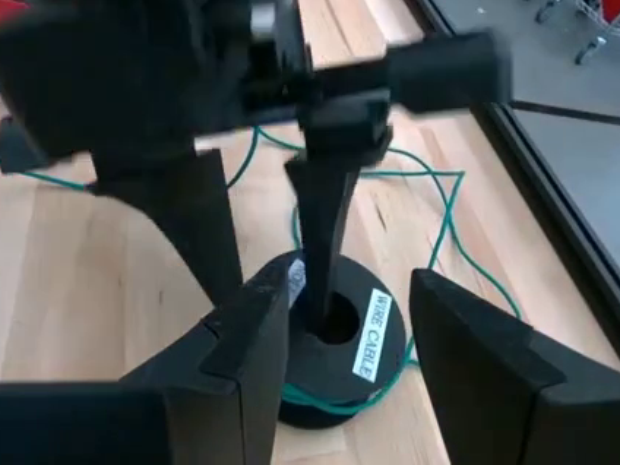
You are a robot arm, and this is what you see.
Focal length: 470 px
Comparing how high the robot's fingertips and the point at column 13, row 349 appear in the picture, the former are higher.
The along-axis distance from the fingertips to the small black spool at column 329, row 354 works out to 52 mm.
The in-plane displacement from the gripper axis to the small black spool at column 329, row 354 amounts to 2 mm to the left and 61 mm down.
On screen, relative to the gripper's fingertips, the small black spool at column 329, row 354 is lower.
